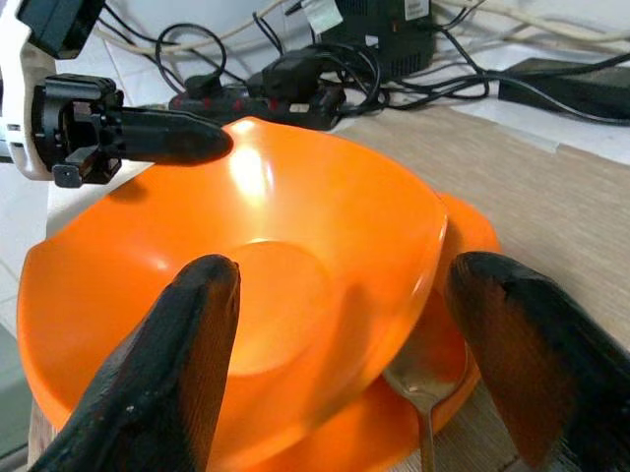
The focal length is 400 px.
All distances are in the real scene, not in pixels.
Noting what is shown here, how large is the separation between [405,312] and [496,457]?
7.3cm

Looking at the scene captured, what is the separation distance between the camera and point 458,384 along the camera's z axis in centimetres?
16.9

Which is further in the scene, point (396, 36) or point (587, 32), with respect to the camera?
point (396, 36)

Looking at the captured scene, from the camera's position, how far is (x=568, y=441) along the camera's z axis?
61 mm

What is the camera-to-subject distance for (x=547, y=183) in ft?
0.979

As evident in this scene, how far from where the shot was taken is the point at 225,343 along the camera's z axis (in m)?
0.087

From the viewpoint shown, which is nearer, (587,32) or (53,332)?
(53,332)

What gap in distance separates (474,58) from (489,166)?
0.797 feet

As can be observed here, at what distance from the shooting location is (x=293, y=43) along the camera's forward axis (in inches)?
26.28

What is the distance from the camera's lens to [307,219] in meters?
0.263

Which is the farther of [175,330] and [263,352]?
[263,352]

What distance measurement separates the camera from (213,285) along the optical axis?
3.18 inches

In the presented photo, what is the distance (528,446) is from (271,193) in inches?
8.87

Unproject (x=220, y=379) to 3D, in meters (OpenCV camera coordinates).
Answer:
(-0.020, 0.030, 0.081)

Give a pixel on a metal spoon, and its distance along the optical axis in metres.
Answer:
(420, 403), 0.165 metres

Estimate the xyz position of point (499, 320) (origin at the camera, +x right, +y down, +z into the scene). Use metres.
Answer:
(0.037, 0.018, 0.078)

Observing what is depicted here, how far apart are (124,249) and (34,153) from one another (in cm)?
7.4

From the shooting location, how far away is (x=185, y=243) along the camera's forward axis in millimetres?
272
